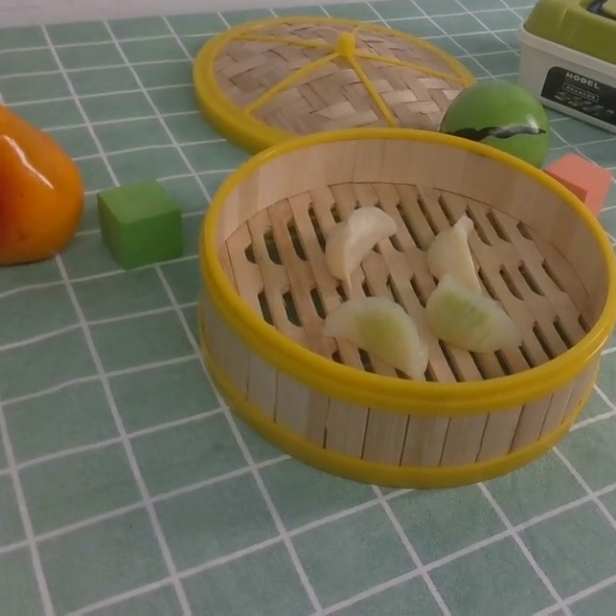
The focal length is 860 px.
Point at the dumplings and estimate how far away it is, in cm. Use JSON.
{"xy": [379, 328], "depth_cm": 42.7}
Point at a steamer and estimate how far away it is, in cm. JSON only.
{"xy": [407, 386], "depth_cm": 37.5}
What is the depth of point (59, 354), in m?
0.45
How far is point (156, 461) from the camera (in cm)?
40.8
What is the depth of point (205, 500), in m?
0.40
